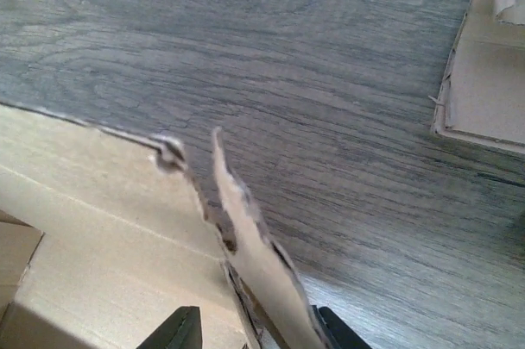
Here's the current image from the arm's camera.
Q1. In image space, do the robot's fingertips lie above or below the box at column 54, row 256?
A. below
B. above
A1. A

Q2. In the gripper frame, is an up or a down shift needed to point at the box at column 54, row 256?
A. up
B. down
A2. B

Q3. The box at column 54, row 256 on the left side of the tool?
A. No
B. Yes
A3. B

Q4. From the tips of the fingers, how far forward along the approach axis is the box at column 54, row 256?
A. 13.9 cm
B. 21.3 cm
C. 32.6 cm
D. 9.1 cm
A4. A

